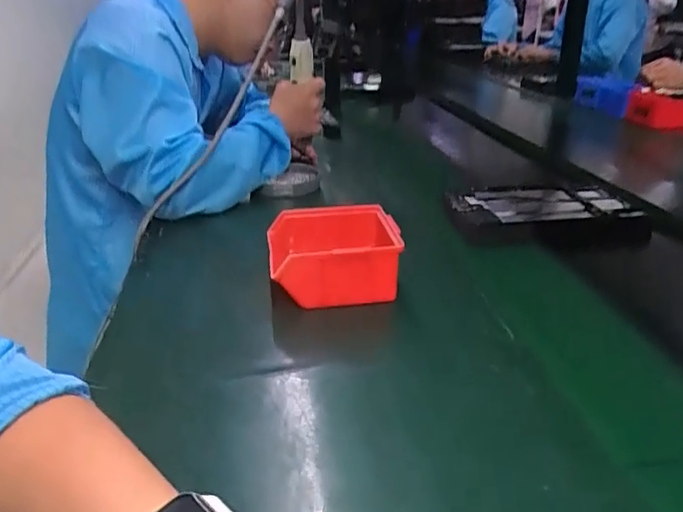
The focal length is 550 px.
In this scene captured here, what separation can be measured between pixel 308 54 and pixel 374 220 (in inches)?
12.18

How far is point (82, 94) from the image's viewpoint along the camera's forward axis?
2.396 ft

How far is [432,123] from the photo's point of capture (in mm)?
1482

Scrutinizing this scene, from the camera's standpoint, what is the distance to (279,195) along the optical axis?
85.8 centimetres

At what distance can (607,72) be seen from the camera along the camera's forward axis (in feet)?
6.61

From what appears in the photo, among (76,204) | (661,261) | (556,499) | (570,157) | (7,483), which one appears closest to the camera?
(7,483)

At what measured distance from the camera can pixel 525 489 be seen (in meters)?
0.35

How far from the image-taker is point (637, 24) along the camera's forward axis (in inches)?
72.75

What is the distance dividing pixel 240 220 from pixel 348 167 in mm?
205

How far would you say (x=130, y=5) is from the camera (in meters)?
0.76

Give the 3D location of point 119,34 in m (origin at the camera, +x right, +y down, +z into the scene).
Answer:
(-0.287, -0.287, 0.709)

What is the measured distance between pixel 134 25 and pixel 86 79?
9.6cm

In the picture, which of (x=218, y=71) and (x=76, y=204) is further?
(x=218, y=71)

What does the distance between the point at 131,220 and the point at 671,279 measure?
0.75 m

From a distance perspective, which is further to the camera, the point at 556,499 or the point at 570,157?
the point at 570,157

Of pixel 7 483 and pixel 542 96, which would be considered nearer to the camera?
pixel 7 483

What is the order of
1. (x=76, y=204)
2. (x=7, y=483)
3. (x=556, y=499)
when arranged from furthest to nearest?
(x=76, y=204), (x=556, y=499), (x=7, y=483)

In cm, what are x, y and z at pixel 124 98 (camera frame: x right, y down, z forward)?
(-27.8, -20.2, 70.0)

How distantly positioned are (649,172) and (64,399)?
4.826 ft

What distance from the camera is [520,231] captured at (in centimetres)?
72.2

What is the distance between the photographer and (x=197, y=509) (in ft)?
0.88

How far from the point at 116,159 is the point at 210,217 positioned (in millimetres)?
147

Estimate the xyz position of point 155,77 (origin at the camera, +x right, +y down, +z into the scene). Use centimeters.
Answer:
(-23.9, -22.9, 70.2)
